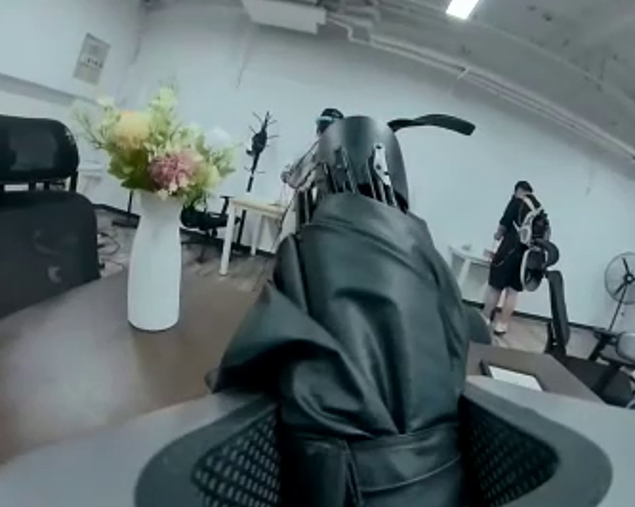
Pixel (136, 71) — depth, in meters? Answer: Looks like 3.24 metres.
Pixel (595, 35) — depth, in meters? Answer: Looks like 1.79 metres.
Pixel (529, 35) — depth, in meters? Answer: Looks like 2.37 metres.
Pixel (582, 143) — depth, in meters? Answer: Looks like 2.78 metres.
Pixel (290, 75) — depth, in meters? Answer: Looks like 3.09 metres.
